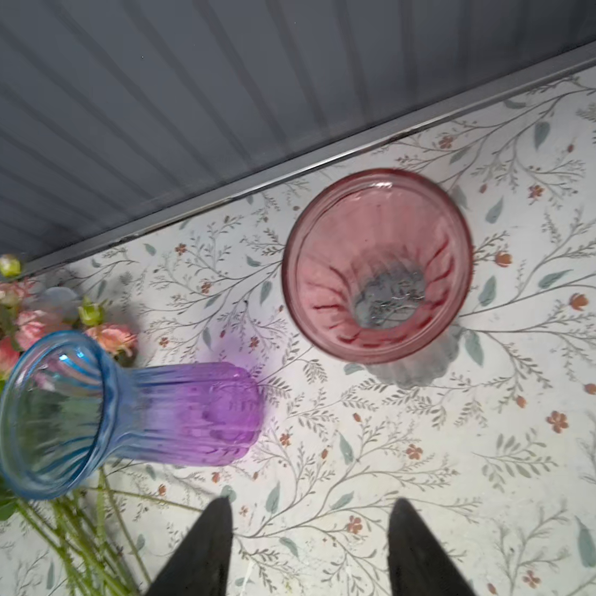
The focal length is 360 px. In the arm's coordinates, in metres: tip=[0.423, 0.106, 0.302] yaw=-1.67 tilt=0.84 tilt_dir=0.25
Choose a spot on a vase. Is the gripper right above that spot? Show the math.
Vase: at (80, 409)
Spot straight below the gripper: (411, 456)
Offset right in the picture ≈ -0.214 m
Offset up in the picture ≈ 0.036 m
Picture right, in the arm's axes = (cos(yaw), sin(yaw)) = (cos(-1.67), sin(-1.67)) = (-0.099, -0.995)
Picture up, in the arm's axes = (-sin(yaw), cos(yaw)) = (0.995, -0.099)
Move = offset right × picture right + offset up × picture up = -0.214 × (-0.099, -0.995) + 0.036 × (0.995, -0.099) = (0.057, 0.209) m
Goal = tip + move = (0.423, 0.106) + (0.057, 0.209) = (0.480, 0.315) m
Length of the move = √(0.057² + 0.209²) = 0.217 m
Lined up (within 0.02 m)? 0.217 ≥ 0.02, so no
